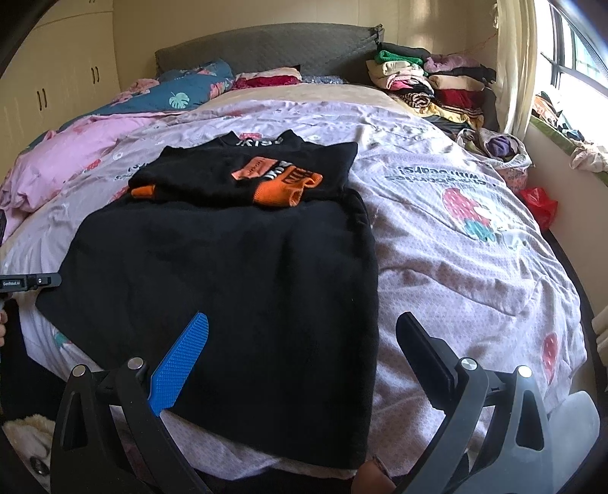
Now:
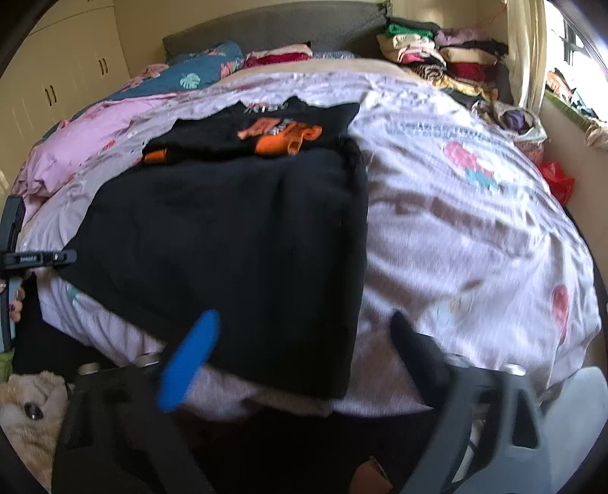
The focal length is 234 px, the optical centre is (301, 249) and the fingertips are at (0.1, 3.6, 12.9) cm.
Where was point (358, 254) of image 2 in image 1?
[371, 334]
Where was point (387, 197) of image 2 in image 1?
[395, 264]
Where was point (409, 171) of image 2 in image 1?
[413, 230]
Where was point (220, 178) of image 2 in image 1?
[217, 231]
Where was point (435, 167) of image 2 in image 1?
[437, 220]
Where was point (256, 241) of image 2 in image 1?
[264, 318]
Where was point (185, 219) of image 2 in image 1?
[181, 281]
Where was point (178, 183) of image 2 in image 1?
[170, 233]
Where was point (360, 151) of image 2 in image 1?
[365, 207]
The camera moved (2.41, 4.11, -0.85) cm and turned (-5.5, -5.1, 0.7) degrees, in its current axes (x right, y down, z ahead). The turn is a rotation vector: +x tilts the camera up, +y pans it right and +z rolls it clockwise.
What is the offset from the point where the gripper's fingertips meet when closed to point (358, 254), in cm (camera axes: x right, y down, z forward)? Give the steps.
Match in image 1: (371, 334)
Lens distortion: too large to triangulate
Depth by eye ≈ 16.3 cm
Right of the camera = (x - centre x) * depth / focal length = (358 - 301) * 16.3 / 234 = 4.0 cm
Down from the camera = (y - centre y) * depth / focal length = (254 - 249) * 16.3 / 234 = 0.3 cm
From the fingertips = (right, down, depth) - fingertips = (4.0, 0.3, 16.3) - (0.1, 3.6, 12.9) = (3.9, -3.3, 3.4) cm
Between the fingers? no
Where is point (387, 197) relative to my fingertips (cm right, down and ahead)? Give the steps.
Match in image 1: (395, 264)
Lens distortion: too large to triangulate
Depth by eye ≈ 19.9 cm
Right of the camera ≈ 7.7 cm
Down from the camera ≈ -4.7 cm
From the fingertips = (right, down, depth) - fingertips = (7.7, -4.7, 19.9) - (0.1, 3.6, 12.9) = (7.6, -8.3, 7.0) cm
Between the fingers? no
